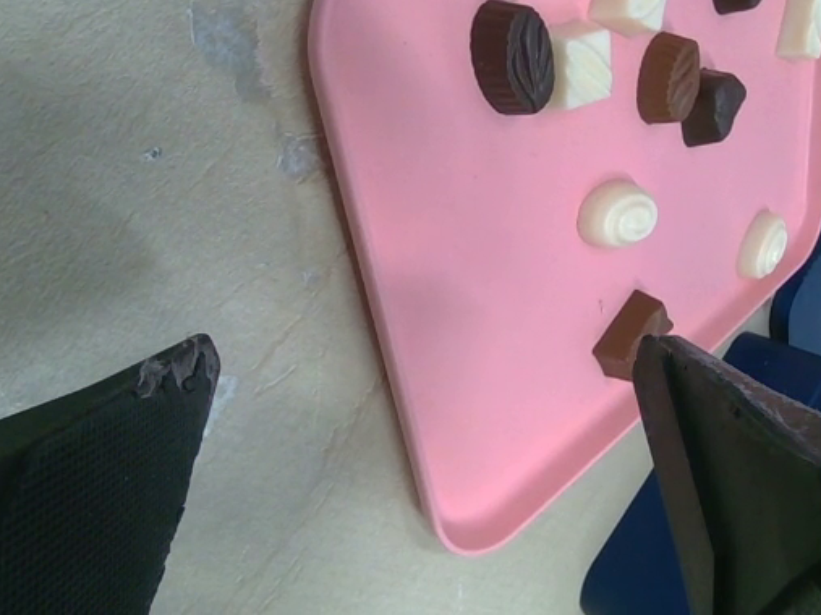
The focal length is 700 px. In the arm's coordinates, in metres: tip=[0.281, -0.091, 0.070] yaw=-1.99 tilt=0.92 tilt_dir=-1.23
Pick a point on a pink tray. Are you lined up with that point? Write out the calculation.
Pink tray: at (497, 295)
Going straight down, the gripper lands at: (293, 283)
Offset right in the picture ≈ 0.078 m
Offset up in the picture ≈ -0.022 m
Picture right, in the arm's axes = (cos(yaw), sin(yaw)) = (cos(-1.99), sin(-1.99)) = (-0.407, -0.913)
Picture up, in the arm's axes = (-sin(yaw), cos(yaw)) = (0.913, -0.407)
Move = offset right × picture right + offset up × picture up = 0.078 × (-0.407, -0.913) + (-0.022) × (0.913, -0.407) = (-0.052, -0.062) m
Target = tip + move = (0.281, -0.091) + (-0.052, -0.062) = (0.229, -0.153) m
Distance to move = √((-0.052)² + (-0.062)²) = 0.081 m
Lined up (within 0.02 m)? 0.081 ≥ 0.02, so no
